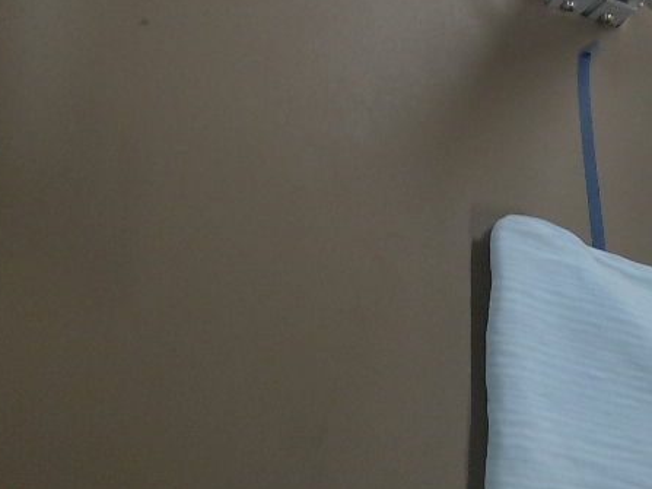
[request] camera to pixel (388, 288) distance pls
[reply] 34.7 cm.
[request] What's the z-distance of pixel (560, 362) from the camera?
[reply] 36.3 cm.
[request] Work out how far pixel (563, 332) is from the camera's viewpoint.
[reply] 37.0 cm.
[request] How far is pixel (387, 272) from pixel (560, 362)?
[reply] 10.8 cm.
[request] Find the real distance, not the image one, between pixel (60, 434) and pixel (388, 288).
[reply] 16.1 cm.
